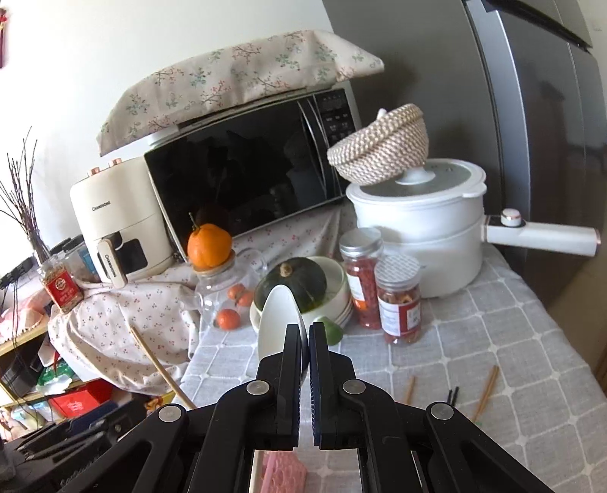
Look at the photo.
Estimate how far the holder located at [282, 474] lies from pixel [189, 415] in the physical scene. Use centimetres. 18.3 cm
Which is farther out, the holder located at [282, 474] or pixel [351, 434]? the holder located at [282, 474]
Camera distance of pixel [189, 415]? Use centimetres. 6.8 cm
